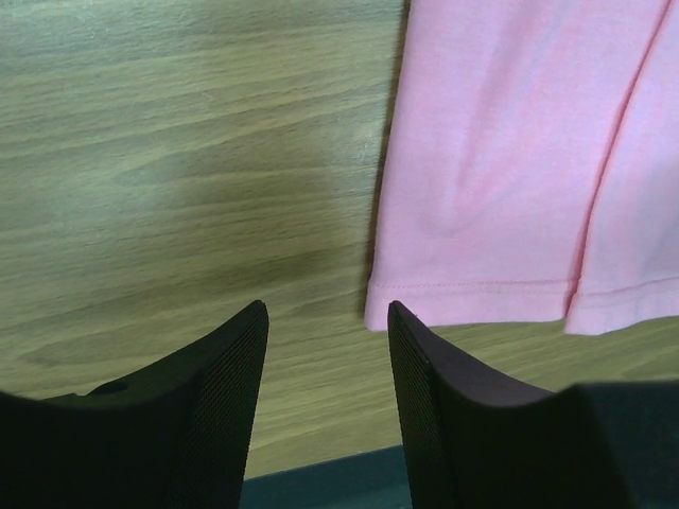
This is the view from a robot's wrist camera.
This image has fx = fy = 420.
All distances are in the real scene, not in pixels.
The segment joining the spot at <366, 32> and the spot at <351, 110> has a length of 0.026 meters.
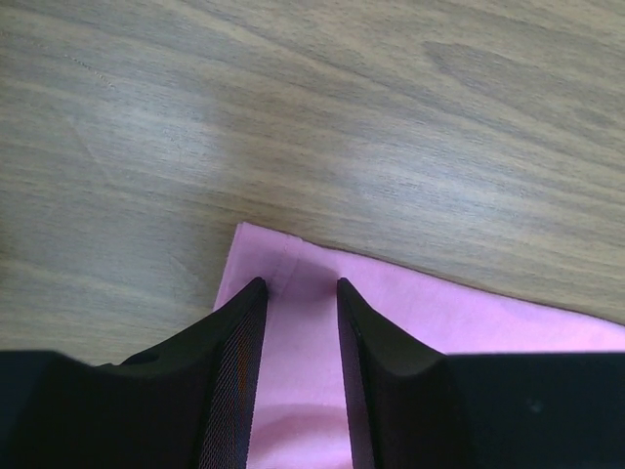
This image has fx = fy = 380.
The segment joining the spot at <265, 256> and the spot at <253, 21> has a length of 0.084 meters.
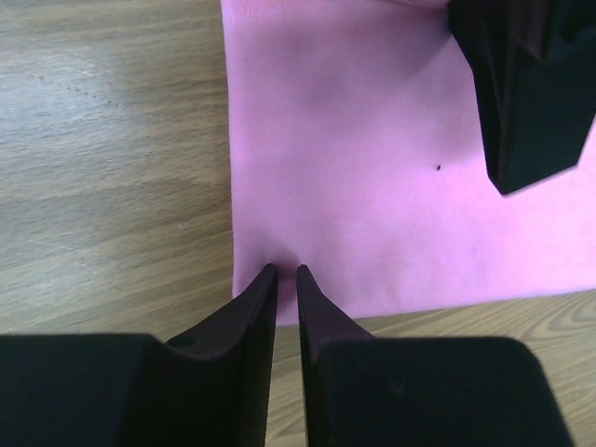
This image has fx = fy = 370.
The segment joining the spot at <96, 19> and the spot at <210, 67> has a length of 0.035 meters.
